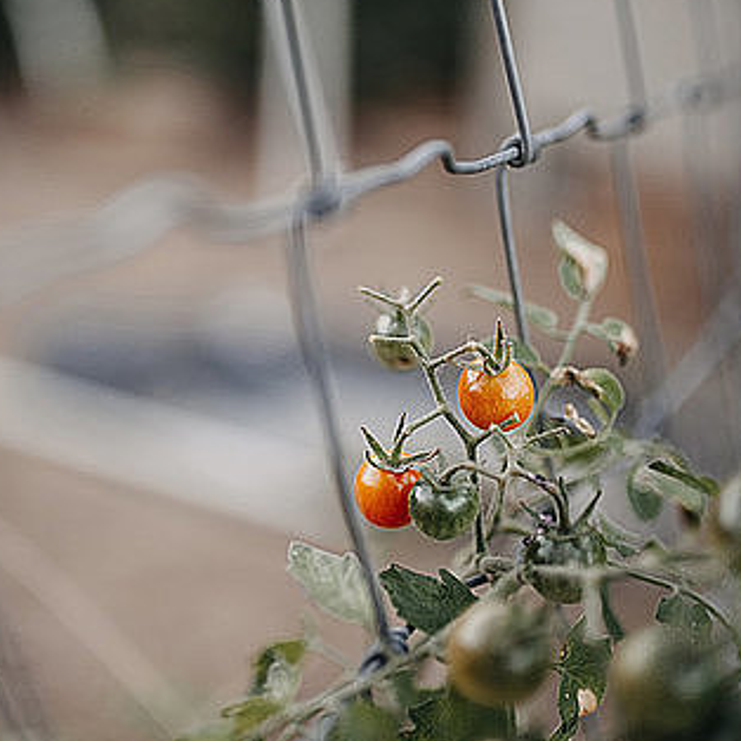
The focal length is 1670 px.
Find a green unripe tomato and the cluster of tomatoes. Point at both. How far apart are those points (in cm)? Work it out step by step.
Green unripe tomato: pixel (664, 685), depth ≈ 32.0 cm
Cluster of tomatoes: pixel (399, 475), depth ≈ 40.7 cm
Gap across the image ≈ 5.7 cm
Depth gap = 40.7 - 32.0 = 8.7 cm
Distance = √(gap across the image² + depth gap²) = √(5.7² + 8.7²) = 10.4 cm
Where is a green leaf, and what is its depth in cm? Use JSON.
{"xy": [223, 732], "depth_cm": 36.6}
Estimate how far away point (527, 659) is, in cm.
32.6
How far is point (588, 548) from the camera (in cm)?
38.0
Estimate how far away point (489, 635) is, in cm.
32.8
